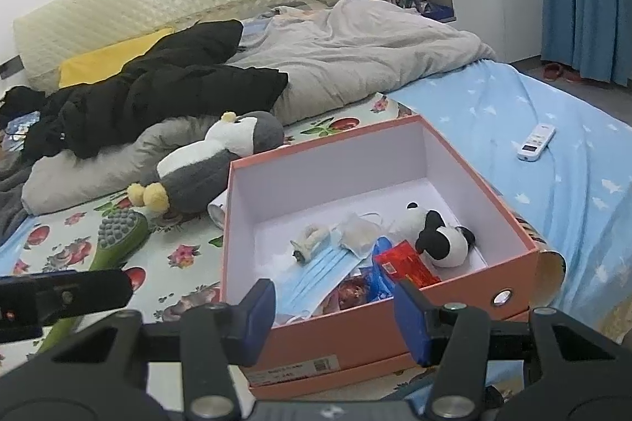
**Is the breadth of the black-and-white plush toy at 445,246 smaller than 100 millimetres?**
Yes

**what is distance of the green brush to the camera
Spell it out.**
Six hundred fifty-eight millimetres

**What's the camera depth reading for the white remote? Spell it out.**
Six hundred ninety-three millimetres

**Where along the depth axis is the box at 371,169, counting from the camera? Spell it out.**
Six hundred sixty-six millimetres

